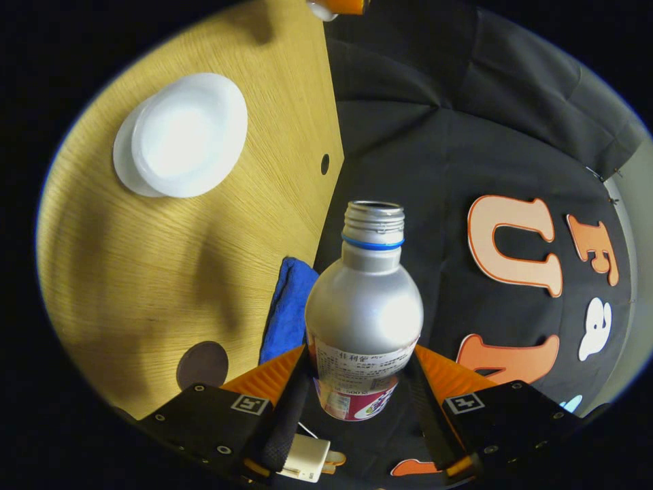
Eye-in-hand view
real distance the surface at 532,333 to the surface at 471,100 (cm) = 79.5
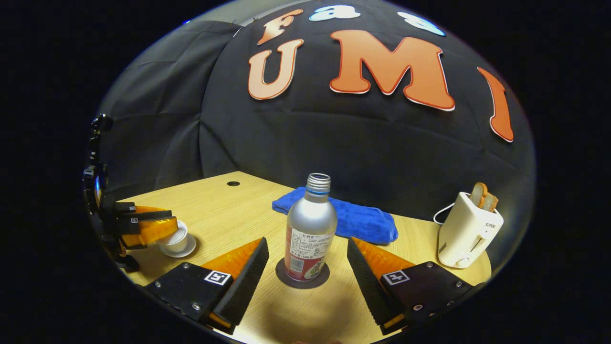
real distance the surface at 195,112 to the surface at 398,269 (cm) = 100.9
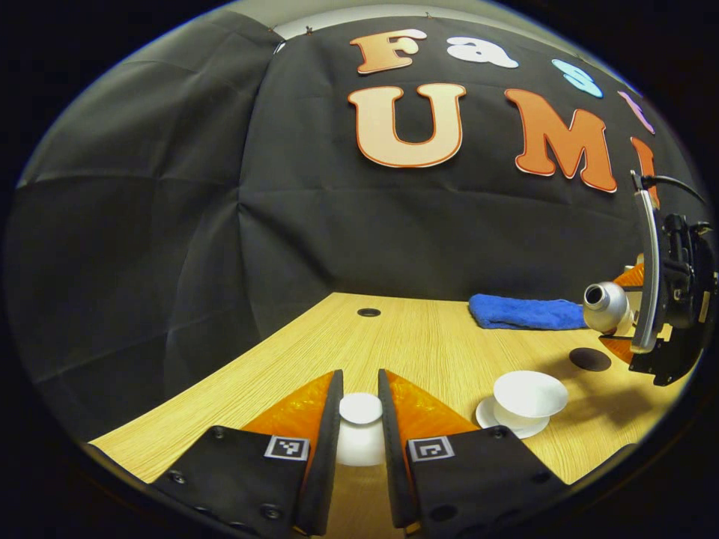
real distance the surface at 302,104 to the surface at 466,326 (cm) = 84.6
